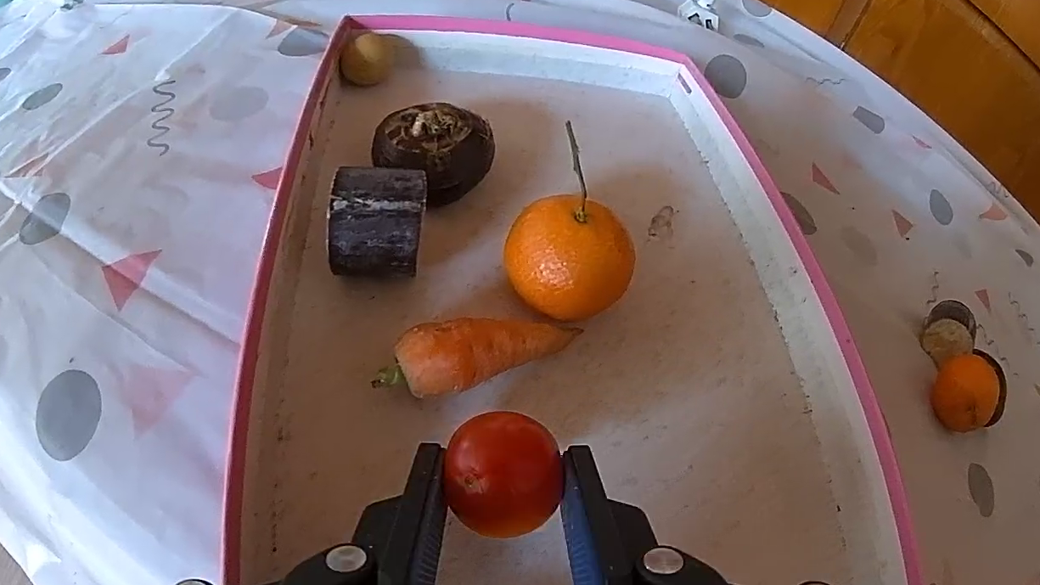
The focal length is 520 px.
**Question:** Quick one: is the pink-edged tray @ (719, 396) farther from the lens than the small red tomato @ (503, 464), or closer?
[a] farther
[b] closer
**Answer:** [a]

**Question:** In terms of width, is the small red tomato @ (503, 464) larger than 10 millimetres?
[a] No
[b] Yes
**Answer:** [b]

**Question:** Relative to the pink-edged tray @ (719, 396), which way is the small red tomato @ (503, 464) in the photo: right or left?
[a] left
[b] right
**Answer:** [a]

